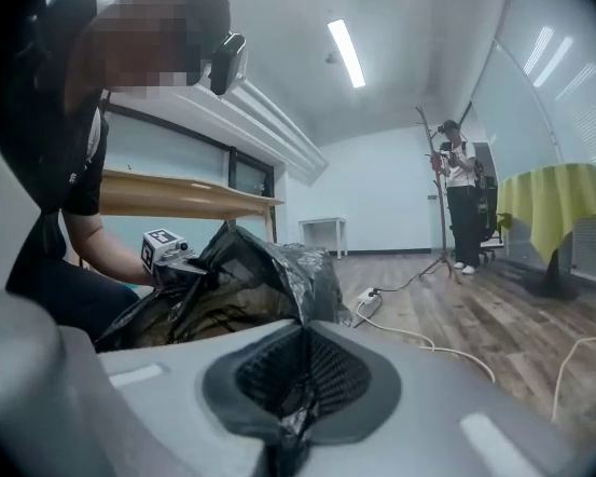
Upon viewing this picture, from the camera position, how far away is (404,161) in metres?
2.620

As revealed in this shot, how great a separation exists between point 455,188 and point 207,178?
2.933m

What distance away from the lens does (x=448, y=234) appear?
2.189 metres

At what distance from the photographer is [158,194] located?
65.1 centimetres

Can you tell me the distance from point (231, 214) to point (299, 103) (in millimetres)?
3118

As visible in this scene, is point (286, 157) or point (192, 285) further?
point (286, 157)

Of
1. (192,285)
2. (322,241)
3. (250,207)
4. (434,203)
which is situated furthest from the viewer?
(322,241)

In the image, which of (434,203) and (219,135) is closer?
(219,135)

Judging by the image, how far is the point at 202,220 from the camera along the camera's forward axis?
6.354 ft

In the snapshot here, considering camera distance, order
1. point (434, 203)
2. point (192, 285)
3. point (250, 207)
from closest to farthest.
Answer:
point (192, 285) < point (250, 207) < point (434, 203)

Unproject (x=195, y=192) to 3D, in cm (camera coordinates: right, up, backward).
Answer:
(-57.1, 25.5, -81.2)

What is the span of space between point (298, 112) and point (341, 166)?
1587 millimetres

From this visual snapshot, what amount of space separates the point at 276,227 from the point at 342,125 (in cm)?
279.7

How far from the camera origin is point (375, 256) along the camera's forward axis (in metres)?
2.827

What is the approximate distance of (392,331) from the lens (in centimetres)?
57.3

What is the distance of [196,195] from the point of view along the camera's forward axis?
0.822 m

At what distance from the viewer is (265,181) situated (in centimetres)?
302.2

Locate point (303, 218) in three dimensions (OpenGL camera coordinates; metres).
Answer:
(0.113, 0.424, -3.423)

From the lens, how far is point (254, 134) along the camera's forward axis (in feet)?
7.184

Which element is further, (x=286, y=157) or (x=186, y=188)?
(x=286, y=157)

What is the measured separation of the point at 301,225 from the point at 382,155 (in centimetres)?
220.0

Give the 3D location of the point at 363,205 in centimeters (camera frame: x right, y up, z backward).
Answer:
(131.9, 66.8, -308.2)

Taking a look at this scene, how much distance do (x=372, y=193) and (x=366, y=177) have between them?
0.364 metres
